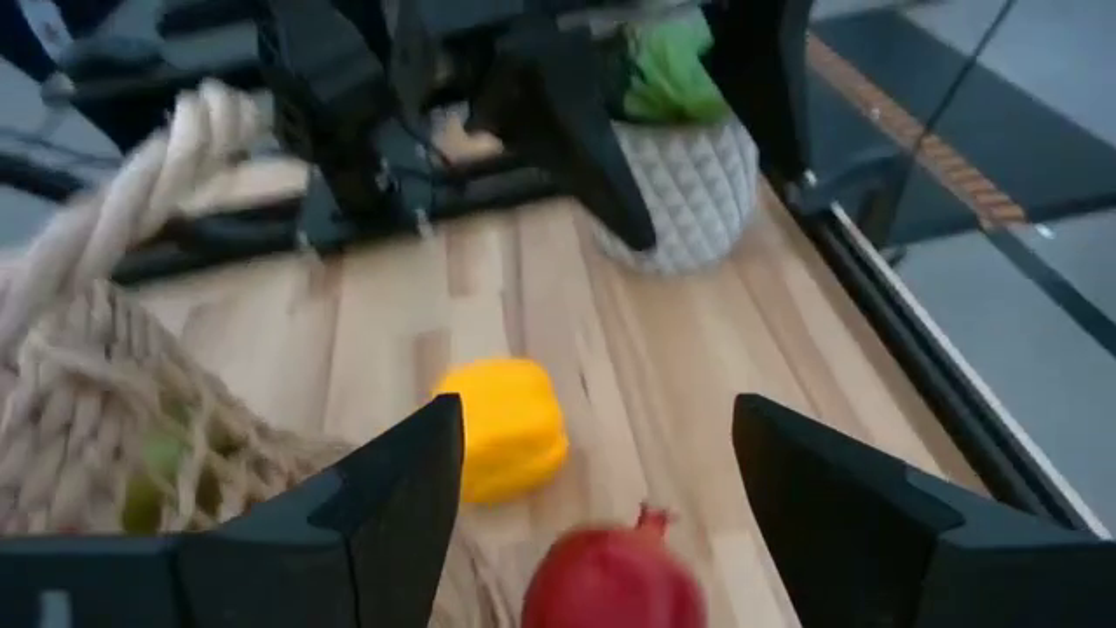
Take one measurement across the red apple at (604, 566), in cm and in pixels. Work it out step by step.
True size ~ 6.5 cm
Endpoints: (539, 566), (686, 566)
Size in the image = 686 - 539 = 147 px
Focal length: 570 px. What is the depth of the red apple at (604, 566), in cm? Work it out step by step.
Distance = focal length * true size / size in the image = 570 * 6.5 / 147 = 25.2 cm
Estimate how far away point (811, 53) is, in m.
2.277
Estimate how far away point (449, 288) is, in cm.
46.9
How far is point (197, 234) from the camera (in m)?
0.507
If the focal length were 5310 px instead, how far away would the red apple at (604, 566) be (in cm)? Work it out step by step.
Distance = focal length * true size / size in the image = 5310 * 6.5 / 147 = 234.8 cm
